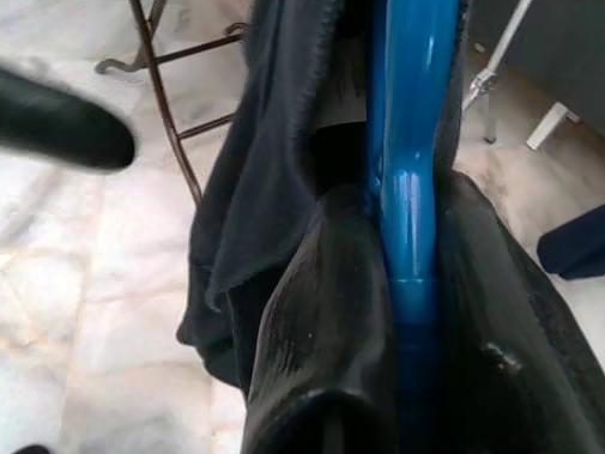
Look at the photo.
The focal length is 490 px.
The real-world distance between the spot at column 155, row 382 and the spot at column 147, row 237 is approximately 0.310m.
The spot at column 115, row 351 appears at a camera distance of 0.907m.
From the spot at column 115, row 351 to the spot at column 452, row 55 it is 0.951m.
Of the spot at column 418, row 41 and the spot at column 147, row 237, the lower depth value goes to the spot at column 418, row 41.
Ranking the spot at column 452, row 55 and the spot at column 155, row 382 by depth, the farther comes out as the spot at column 155, row 382.
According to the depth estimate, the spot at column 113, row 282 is 0.982m from the camera.
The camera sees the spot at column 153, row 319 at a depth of 0.951m.
